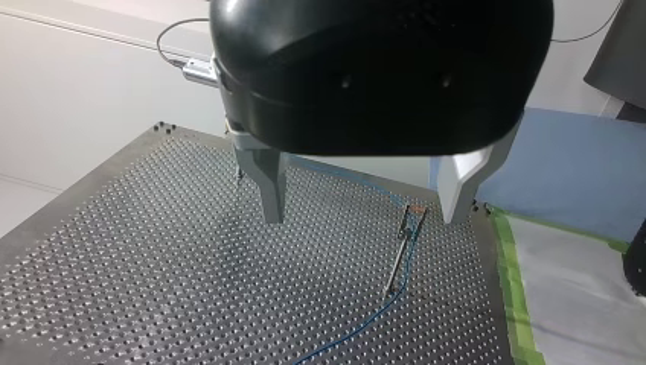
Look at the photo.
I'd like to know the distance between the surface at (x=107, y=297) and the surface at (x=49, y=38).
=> They're about 127.7 centimeters apart.
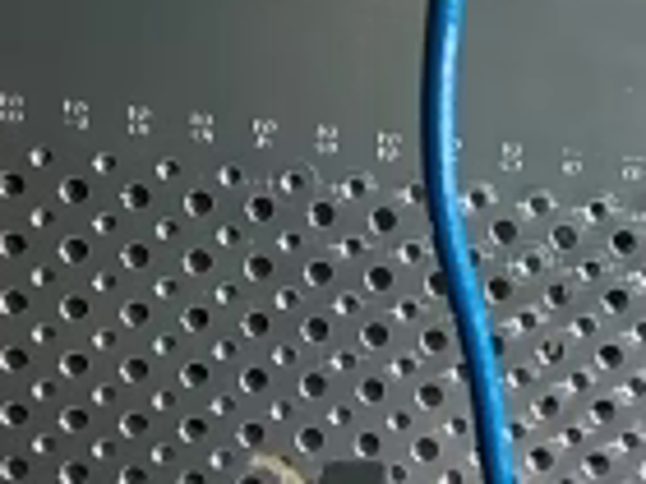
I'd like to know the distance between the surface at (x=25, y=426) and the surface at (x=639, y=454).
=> They're about 21.3 centimeters apart.
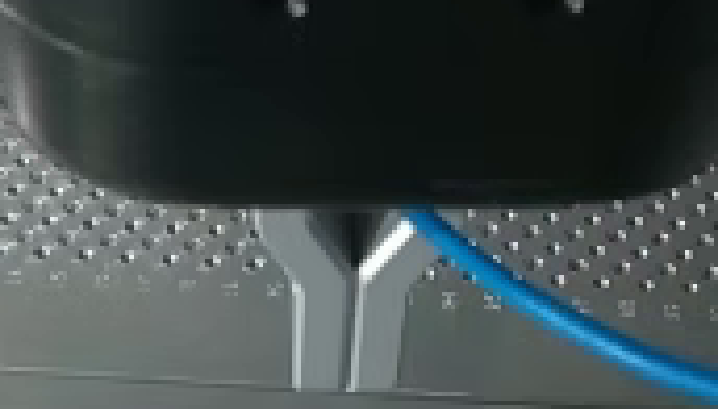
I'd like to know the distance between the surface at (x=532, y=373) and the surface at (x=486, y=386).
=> They're about 2.2 centimeters apart.
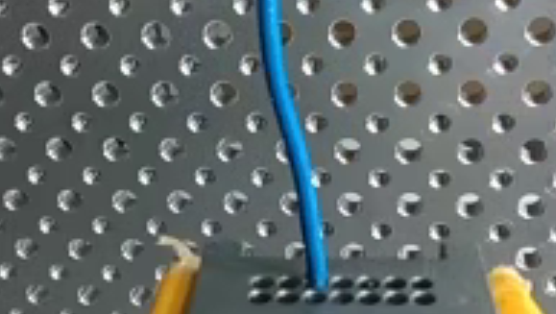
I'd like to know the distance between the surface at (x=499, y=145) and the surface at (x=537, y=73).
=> They're about 2.5 centimeters apart.
